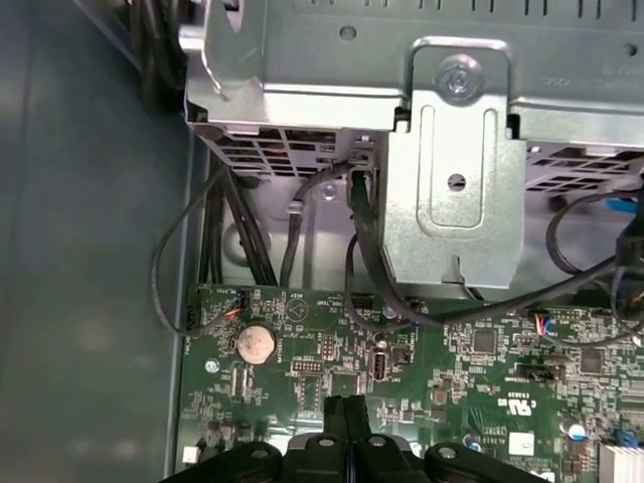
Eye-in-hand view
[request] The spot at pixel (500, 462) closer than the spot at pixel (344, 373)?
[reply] Yes.
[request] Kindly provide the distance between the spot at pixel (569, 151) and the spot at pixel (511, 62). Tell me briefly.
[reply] About 0.042 meters.
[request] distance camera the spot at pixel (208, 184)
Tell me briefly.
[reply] That's 0.205 meters.
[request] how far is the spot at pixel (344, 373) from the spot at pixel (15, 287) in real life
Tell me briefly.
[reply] 0.159 meters or so.
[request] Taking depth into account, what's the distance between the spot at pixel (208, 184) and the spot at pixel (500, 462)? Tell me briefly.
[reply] ~0.171 meters
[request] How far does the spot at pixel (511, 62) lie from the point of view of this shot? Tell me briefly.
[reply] Close to 0.140 meters.
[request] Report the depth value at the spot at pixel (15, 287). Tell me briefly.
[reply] It's 0.102 meters away.
